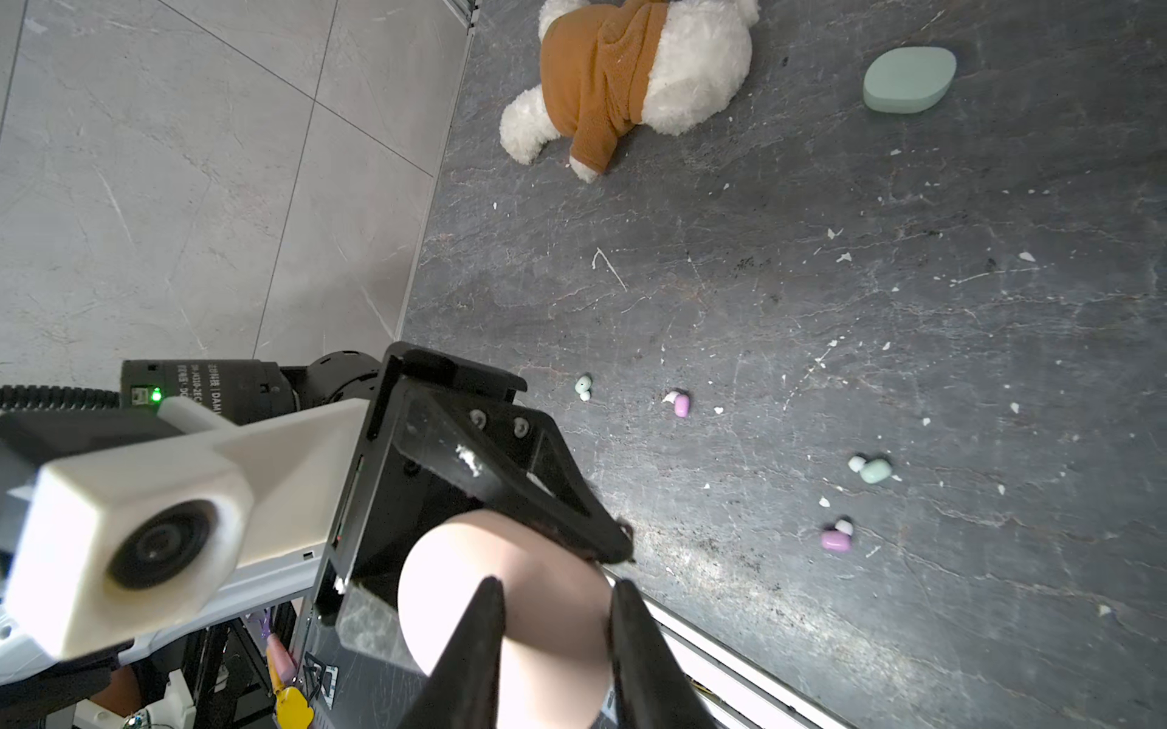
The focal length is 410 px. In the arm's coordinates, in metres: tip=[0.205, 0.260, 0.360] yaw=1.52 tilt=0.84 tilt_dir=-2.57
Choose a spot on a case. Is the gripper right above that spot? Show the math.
Case: pixel (506, 563)
Spot straight below the gripper: (554, 598)
Error right in the picture ≈ -0.011 m
Error up in the picture ≈ 0.006 m
Picture right, in the arm's axes = (cos(yaw), sin(yaw)) = (cos(1.52), sin(1.52)) = (0.051, 0.999)
Picture up, in the arm's axes = (-sin(yaw), cos(yaw)) = (-0.999, 0.051)
Move = error right · picture right + error up · picture up = -0.011 · (0.051, 0.999) + 0.006 · (-0.999, 0.051) = (-0.007, -0.011) m
New position = tip + move = (0.205, 0.260) + (-0.007, -0.011) = (0.198, 0.249) m
Distance to move = √((-0.007)² + (-0.011)²) = 0.013 m
Lined up (within 0.02 m)? 0.013 < 0.02, so yes
